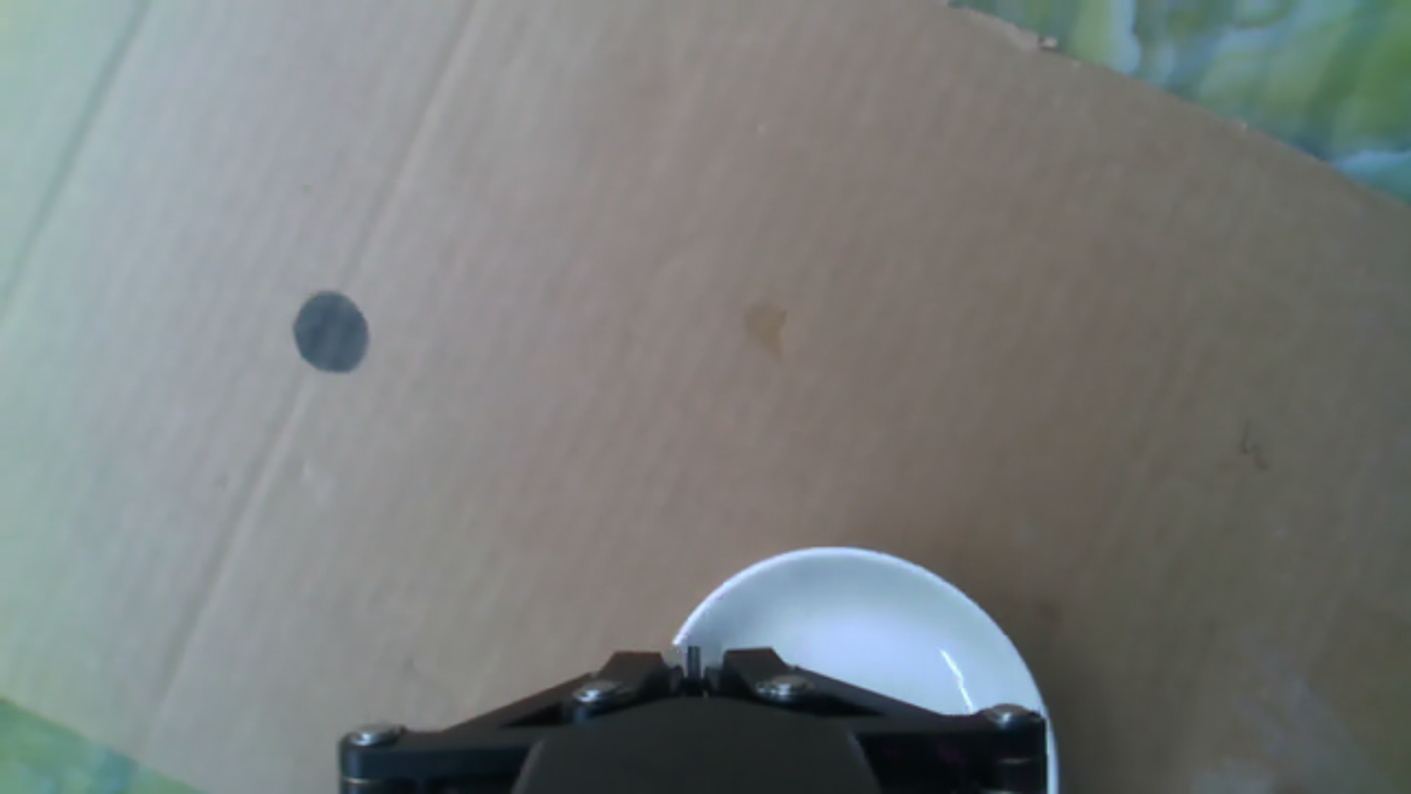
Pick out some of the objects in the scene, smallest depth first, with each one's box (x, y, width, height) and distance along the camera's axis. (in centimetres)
- white bowl: [675, 549, 372, 168], 24.9 cm
- brown cardboard sheet: [0, 0, 1411, 794], 27.9 cm
- dark gray round disc: [293, 291, 77, 82], 28.0 cm

